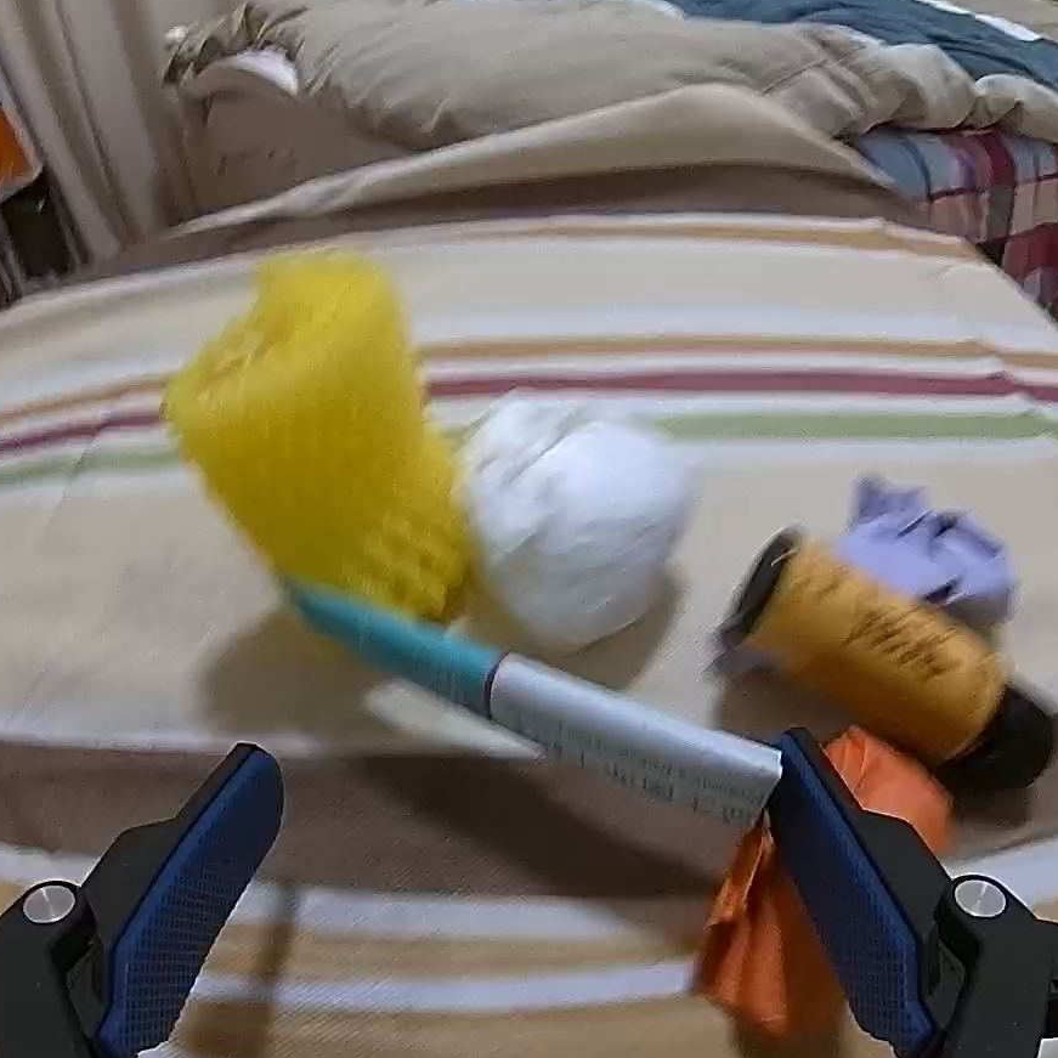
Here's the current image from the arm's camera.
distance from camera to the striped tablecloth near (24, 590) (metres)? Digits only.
0.180

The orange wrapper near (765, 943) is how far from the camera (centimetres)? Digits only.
10.2

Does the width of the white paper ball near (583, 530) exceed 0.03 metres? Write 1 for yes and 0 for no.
1

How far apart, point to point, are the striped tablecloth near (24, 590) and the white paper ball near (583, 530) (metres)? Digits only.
0.159

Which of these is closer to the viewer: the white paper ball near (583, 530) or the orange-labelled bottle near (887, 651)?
orange-labelled bottle

